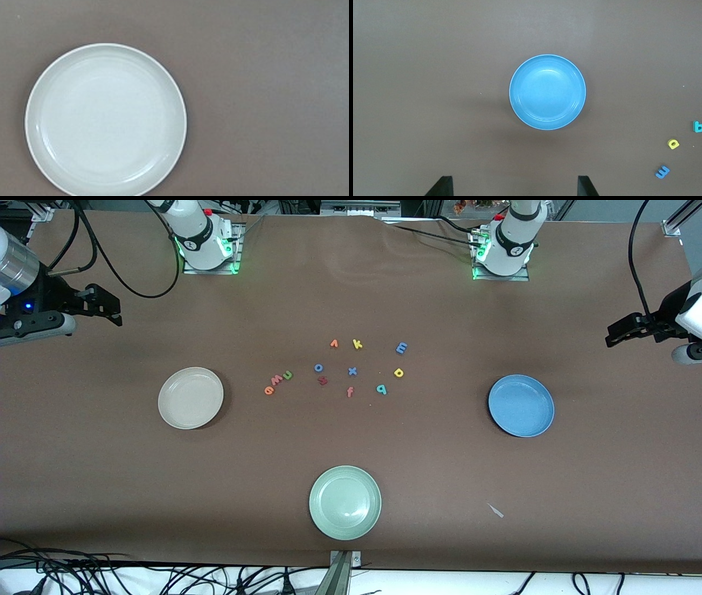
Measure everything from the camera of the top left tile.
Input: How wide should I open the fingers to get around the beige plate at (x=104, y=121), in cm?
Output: roughly 20.1 centimetres
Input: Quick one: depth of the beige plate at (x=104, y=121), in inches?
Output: roughly 22.6 inches
